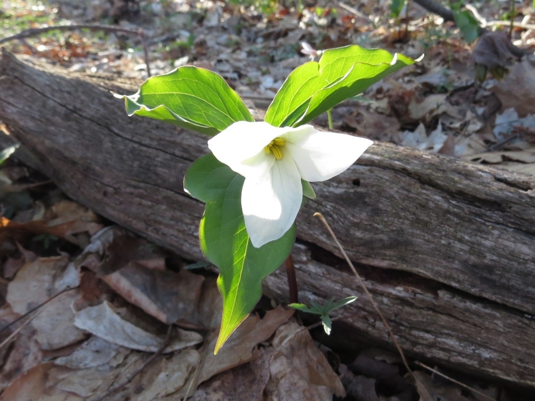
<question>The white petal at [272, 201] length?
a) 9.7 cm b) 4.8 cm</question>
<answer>b</answer>
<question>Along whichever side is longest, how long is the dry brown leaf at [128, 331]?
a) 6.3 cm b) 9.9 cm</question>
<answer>b</answer>
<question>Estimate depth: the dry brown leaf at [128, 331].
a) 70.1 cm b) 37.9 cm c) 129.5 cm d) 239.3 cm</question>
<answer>b</answer>
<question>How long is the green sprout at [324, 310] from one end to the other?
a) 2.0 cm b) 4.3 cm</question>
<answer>b</answer>
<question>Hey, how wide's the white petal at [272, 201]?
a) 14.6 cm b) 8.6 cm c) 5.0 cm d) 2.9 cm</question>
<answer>d</answer>
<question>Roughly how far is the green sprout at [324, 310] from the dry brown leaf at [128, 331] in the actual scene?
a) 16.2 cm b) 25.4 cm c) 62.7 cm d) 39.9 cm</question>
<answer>a</answer>
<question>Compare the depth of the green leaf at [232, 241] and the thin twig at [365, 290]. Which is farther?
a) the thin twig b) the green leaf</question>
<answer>a</answer>
